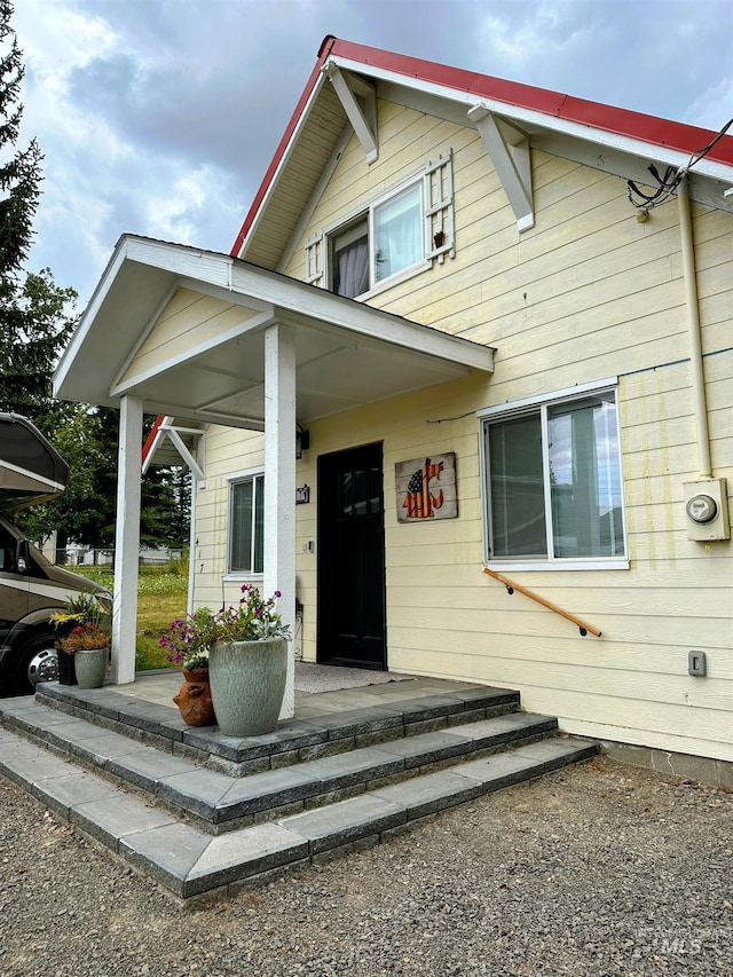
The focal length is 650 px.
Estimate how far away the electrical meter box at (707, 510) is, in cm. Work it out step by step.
Endpoints: (706, 478), (706, 542)
Physical span ≈ 39.1 cm
Span in pixels = 542 - 478 = 64 px
Distance from the camera = focal length × physical span / span in pixels = 650 × 39.1 / 64 = 397.1 cm
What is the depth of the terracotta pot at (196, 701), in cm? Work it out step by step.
Endpoints: (187, 668), (196, 727)
Physical span ≈ 36.1 cm
Span in pixels = √((196 - 187)² + (727 - 668)²) = 60 px
Distance from the camera = focal length × physical span / span in pixels = 650 × 36.1 / 60 = 391.1 cm
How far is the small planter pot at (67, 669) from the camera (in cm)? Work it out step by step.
Endpoints: (62, 648), (63, 685)
Physical span ≈ 32.5 cm
Span in pixels = √((63 - 62)² + (685 - 648)²) = 37 px
Distance from the camera = focal length × physical span / span in pixels = 650 × 32.5 / 37 = 570.9 cm
